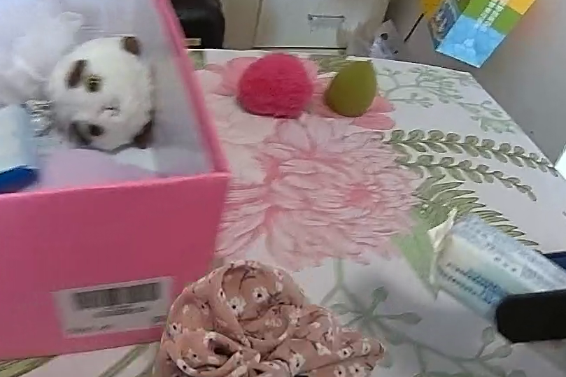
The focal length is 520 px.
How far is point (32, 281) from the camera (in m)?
0.196
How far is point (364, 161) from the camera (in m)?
0.389
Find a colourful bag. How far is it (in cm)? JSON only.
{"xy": [477, 6], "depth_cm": 74.3}
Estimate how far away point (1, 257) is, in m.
0.181
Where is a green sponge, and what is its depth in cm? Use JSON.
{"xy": [349, 90], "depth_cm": 41.5}
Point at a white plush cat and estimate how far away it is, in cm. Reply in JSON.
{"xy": [106, 97], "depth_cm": 29.9}
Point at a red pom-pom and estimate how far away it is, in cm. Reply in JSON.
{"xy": [274, 84], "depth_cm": 38.8}
